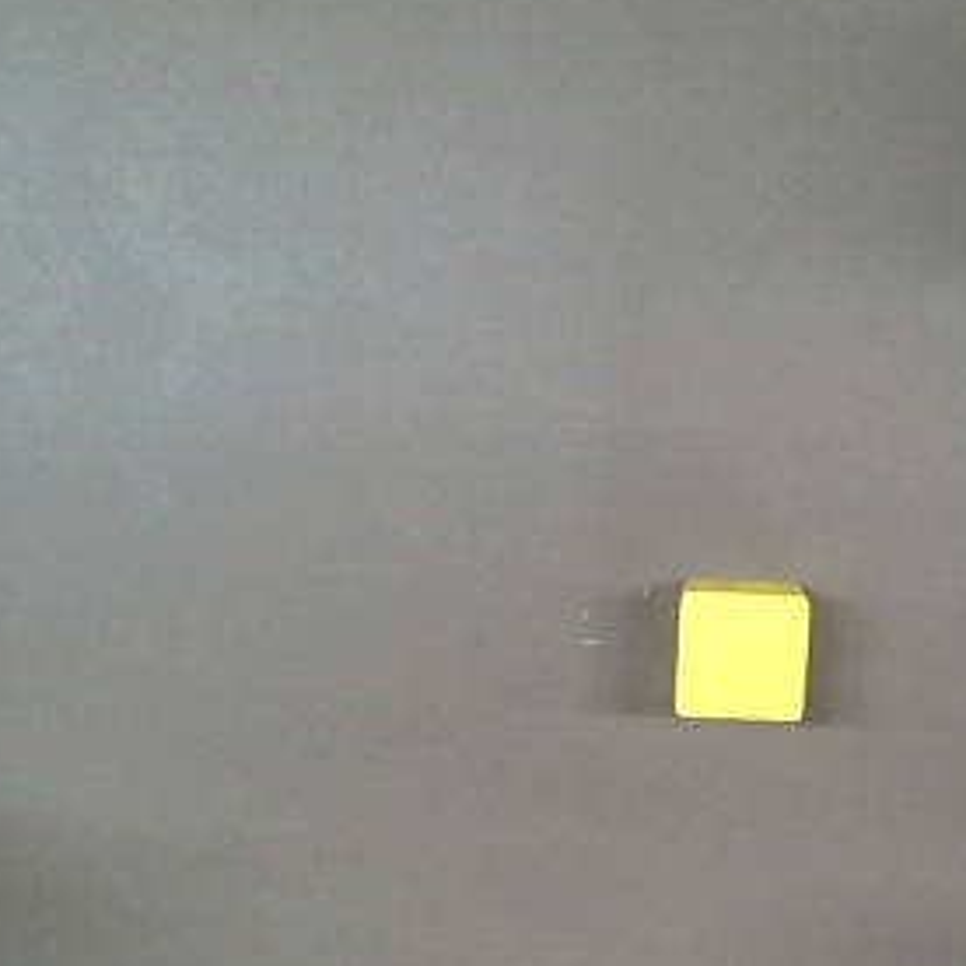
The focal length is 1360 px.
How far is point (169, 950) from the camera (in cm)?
60.4
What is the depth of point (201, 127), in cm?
54.2
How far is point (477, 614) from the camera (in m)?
0.574
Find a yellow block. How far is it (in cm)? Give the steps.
Position in the image: (747, 631)
Edge pixels: (740, 717), (746, 581)
Size in the image = sqrt((746 - 740)^2 + (717 - 581)^2) = 136 px
Actual size ≈ 5.3 cm
Distance from the camera = focal length * actual size / size in the image = 1360 * 5.3 / 136 = 53.0 cm
